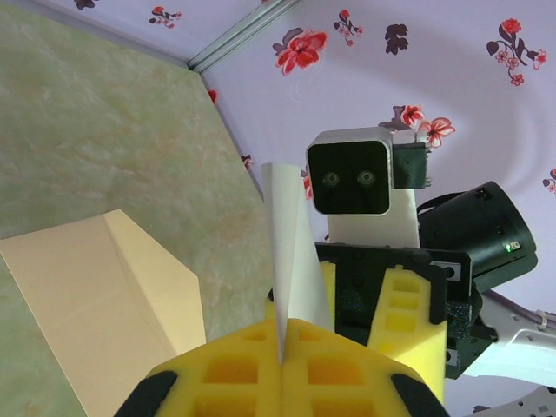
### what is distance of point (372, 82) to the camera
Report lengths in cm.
Looks like 69.6 cm.

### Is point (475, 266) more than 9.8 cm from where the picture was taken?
Yes.

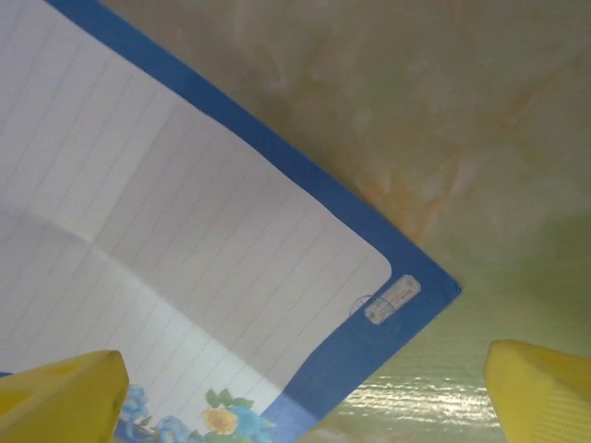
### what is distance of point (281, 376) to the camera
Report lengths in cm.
Looks like 16.1 cm.

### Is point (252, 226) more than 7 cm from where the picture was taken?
Yes.

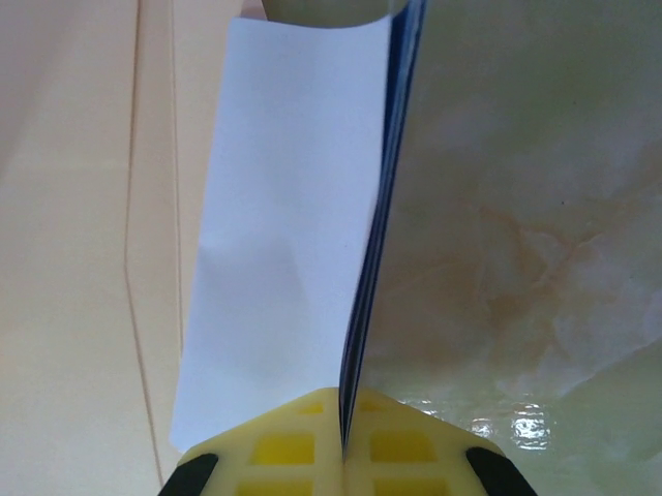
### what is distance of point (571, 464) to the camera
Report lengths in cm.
Looks like 10.6 cm.

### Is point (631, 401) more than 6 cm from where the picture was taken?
Yes.

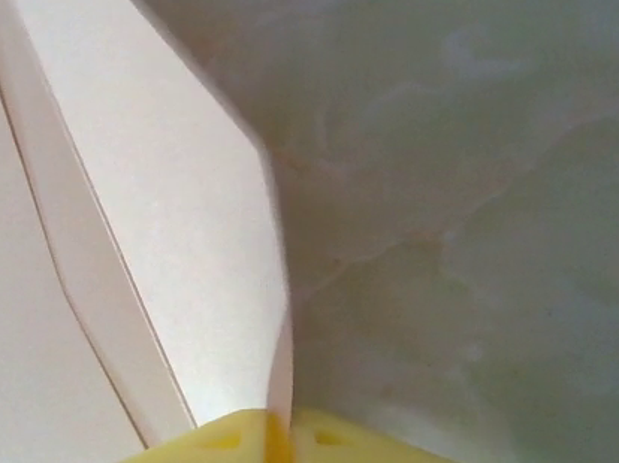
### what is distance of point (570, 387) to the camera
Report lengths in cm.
Looks like 9.3 cm.

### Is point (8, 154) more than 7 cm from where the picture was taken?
Yes.

